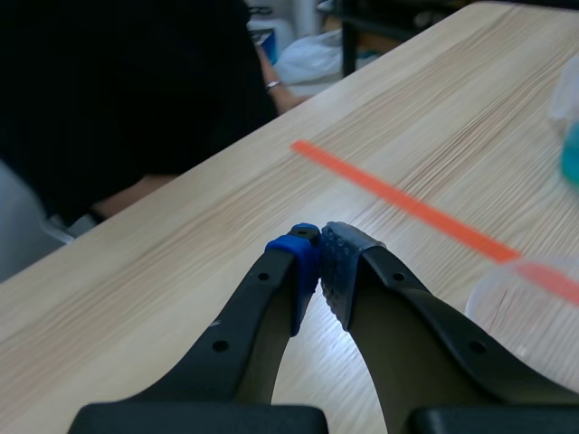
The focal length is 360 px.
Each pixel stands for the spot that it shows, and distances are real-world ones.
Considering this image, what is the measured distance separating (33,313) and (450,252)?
37.4 cm

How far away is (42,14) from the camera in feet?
1.099

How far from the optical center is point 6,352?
0.974 feet

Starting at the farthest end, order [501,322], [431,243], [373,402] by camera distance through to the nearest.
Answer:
[431,243] > [501,322] > [373,402]

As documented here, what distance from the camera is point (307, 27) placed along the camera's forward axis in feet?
7.811

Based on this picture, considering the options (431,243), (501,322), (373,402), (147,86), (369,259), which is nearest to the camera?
(369,259)

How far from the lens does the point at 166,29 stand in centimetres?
41.1

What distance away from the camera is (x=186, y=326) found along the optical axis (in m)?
0.289

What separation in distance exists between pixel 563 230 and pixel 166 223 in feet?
1.220

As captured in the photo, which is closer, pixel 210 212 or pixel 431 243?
pixel 431 243

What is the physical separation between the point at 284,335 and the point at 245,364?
1.48 inches

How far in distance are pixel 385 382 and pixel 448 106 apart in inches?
17.44

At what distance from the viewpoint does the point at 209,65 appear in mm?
481

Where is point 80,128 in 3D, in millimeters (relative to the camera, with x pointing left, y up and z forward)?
(241, 109, 399)

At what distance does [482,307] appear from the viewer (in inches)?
10.36

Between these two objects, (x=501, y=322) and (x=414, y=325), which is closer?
(x=414, y=325)

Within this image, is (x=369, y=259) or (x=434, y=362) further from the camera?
(x=369, y=259)

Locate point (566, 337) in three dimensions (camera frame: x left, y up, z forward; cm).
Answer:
(-18.7, -7.7, 24.0)

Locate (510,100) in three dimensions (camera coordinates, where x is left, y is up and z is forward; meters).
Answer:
(-0.270, 0.154, 0.437)

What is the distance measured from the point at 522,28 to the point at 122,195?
662 millimetres

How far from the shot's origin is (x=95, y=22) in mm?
360

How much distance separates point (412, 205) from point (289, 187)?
0.425 feet

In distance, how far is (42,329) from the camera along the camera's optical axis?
0.308 m
